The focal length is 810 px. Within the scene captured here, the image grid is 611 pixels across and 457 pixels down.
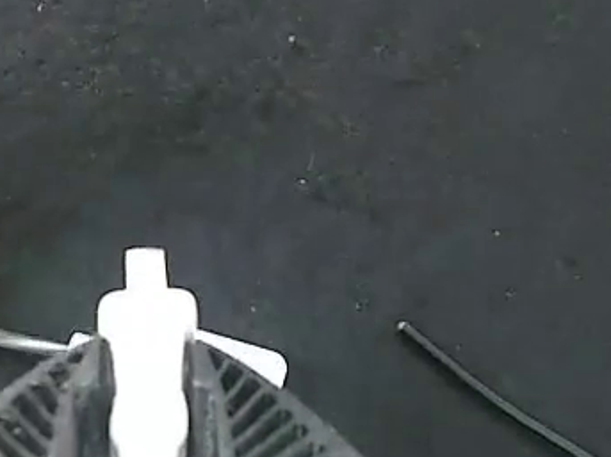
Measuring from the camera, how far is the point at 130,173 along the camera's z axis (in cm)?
22.5

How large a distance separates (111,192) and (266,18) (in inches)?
2.74

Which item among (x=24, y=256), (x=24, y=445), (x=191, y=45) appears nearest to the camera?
(x=24, y=445)

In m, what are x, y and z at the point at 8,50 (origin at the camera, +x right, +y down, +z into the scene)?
(-0.085, -0.051, 0.224)

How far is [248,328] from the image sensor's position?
0.732 ft

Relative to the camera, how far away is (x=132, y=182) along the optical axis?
0.225 meters

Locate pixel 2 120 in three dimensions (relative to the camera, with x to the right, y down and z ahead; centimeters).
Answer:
(-8.5, -3.1, 22.0)

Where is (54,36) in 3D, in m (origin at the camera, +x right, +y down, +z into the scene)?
(-0.072, -0.056, 0.227)

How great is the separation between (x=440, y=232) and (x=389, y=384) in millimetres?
47

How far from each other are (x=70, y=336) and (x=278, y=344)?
57mm

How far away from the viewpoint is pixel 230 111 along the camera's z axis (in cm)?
23.4

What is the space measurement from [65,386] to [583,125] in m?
0.191

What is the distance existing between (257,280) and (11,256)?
6.8cm

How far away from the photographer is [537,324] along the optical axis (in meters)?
0.239

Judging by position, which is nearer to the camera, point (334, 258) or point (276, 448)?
point (276, 448)

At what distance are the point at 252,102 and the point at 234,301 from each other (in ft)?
0.192

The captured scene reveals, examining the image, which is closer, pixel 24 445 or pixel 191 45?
pixel 24 445

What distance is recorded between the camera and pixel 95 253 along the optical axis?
219 mm

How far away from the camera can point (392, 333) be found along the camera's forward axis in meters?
0.231

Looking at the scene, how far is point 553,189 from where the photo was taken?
0.816ft

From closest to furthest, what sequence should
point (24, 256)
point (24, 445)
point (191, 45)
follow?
point (24, 445) → point (24, 256) → point (191, 45)

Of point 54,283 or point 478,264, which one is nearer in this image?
point 54,283

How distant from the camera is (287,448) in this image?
101 millimetres
